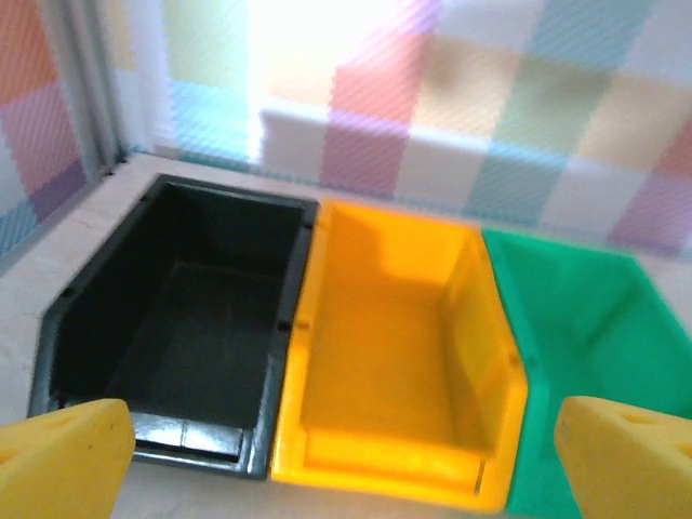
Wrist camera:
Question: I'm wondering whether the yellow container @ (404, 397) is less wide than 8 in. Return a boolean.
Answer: true

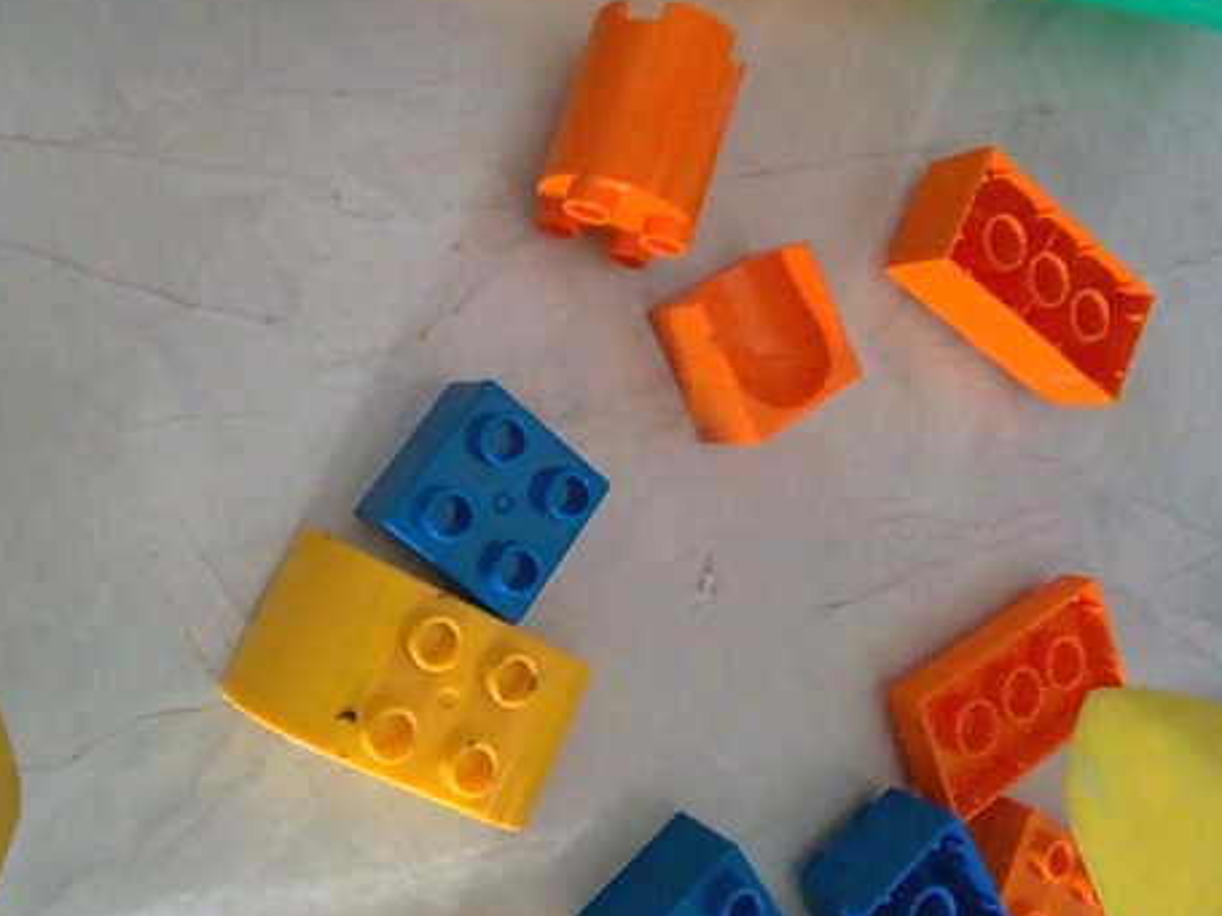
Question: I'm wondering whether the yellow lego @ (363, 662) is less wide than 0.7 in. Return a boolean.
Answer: false

